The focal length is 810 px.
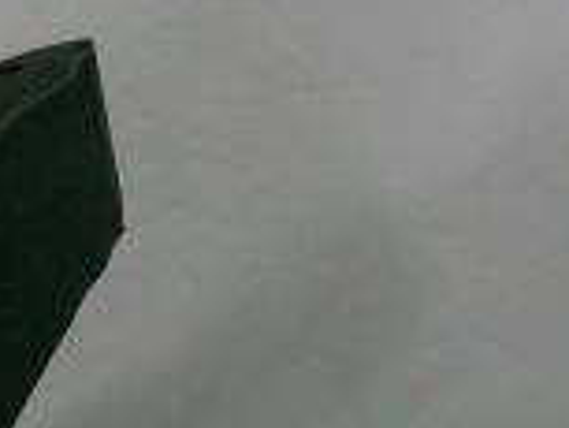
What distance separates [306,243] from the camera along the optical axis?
5.84 inches

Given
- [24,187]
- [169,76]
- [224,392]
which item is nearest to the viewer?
[24,187]

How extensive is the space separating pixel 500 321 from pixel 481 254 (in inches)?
0.50

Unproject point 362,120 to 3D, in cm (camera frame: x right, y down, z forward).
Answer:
(1.5, -1.8, 15.7)

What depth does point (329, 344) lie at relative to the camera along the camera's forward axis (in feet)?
0.46

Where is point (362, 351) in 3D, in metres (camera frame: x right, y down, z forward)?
(0.014, 0.024, 0.141)

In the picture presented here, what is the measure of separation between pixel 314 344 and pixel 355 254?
1.8 centimetres

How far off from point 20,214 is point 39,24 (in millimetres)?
98

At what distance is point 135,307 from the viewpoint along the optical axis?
14.6 centimetres

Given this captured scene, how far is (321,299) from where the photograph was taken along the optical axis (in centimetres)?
14.4

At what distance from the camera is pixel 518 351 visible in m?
0.14

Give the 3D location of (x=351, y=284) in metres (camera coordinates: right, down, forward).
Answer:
(0.012, 0.013, 0.145)

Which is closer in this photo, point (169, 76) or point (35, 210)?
point (35, 210)

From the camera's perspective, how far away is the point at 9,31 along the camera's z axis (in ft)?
0.56

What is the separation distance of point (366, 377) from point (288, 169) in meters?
0.04

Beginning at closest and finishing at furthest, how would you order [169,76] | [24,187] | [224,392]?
[24,187] < [224,392] < [169,76]

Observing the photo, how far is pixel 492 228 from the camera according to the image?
5.78 inches

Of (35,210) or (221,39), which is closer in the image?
(35,210)

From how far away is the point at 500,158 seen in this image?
152 millimetres

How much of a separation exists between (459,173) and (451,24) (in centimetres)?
3.4

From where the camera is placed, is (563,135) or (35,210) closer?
(35,210)

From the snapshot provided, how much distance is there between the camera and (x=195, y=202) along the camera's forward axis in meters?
0.15
